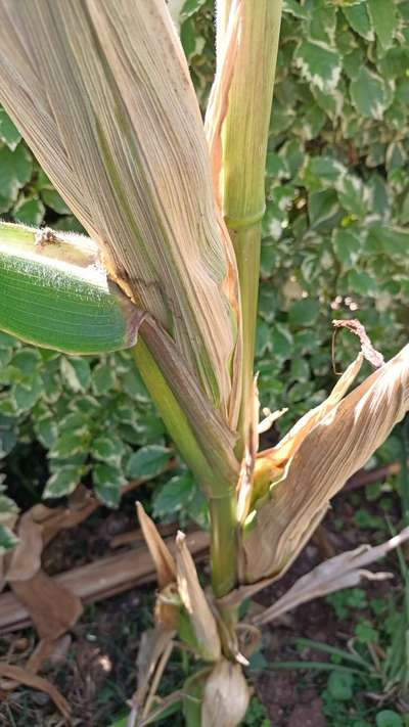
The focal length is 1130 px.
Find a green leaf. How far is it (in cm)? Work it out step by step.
Position in the image: (369, 93)
Edge pixels: (361, 66), (379, 119)
Apparent size = √((379 - 361)² + (119 - 66)²) = 56 px
Physical size ≈ 4.9 cm
Distance from the camera = focal length · physical size / apparent size = 1130 · 4.9 / 56 = 98.9 cm
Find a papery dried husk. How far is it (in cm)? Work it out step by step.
Position in the image: (196, 603)
Edge pixels: (178, 533), (214, 661)
Apparent size = √((214 - 178)² + (661 - 533)²) = 133 px
Physical size ≈ 10.2 cm
Distance from the camera = focal length · physical size / apparent size = 1130 · 10.2 / 133 = 86.7 cm
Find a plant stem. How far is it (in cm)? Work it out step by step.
Position in the image: (247, 305)
Edge pixels: (241, 454), (250, 225)
Apparent size = √((250 - 241)² + (454 - 225)²) = 229 px
Physical size ≈ 15.4 cm
Distance from the camera = focal length · physical size / apparent size = 1130 · 15.4 / 229 = 76.0 cm
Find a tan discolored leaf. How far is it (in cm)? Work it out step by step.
Position in the image: (298, 435)
Edge pixels: (252, 503), (362, 355)
Apparent size = √((362 - 252)² + (503 - 355)²) = 184 px
Physical size ≈ 13.6 cm
Distance from the camera = focal length · physical size / apparent size = 1130 · 13.6 / 184 = 83.5 cm
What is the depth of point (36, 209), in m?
0.985
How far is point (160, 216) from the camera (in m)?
0.642
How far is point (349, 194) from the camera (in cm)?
104.3
